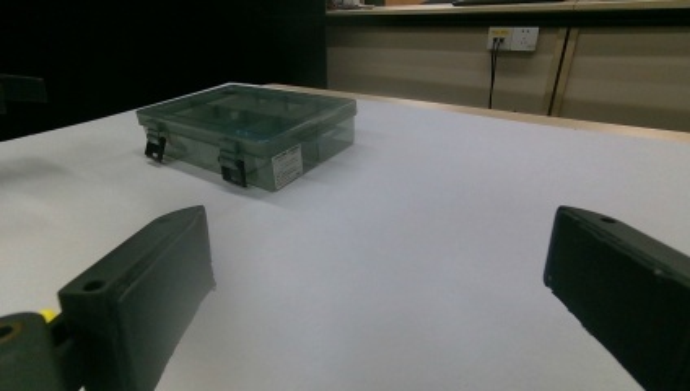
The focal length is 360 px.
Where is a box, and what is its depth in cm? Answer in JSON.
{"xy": [257, 134], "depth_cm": 28.3}
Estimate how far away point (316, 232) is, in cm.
24.2
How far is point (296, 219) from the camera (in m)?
0.258
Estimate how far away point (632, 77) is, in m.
1.190
